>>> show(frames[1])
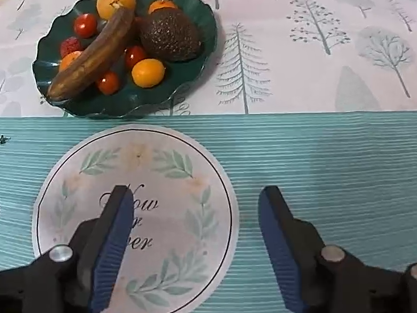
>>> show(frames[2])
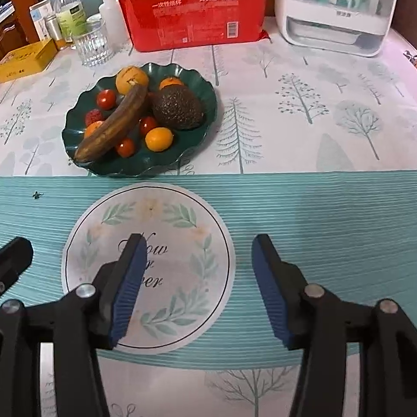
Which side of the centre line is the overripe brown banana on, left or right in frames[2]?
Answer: left
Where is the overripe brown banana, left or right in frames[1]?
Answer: left
